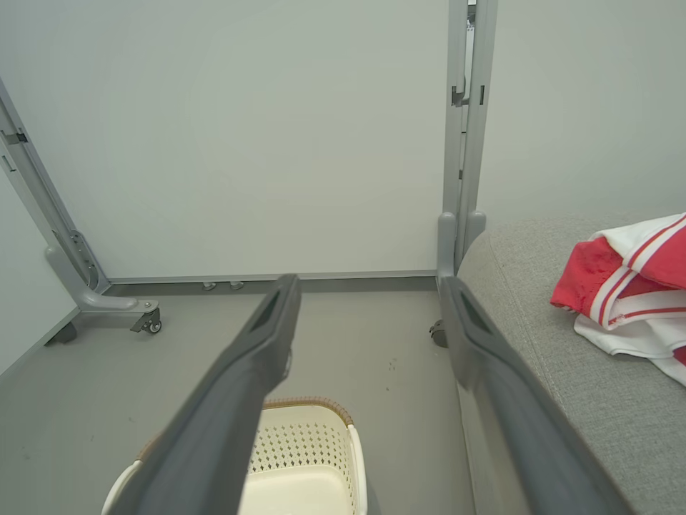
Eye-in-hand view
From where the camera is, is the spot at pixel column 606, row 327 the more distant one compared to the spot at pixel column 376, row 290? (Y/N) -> N
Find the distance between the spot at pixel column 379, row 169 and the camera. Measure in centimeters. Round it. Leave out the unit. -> 77
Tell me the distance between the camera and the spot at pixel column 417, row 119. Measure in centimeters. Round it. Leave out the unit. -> 71
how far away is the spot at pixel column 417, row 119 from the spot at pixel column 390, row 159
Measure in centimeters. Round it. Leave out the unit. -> 10
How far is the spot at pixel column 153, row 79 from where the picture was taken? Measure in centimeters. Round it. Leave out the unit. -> 72
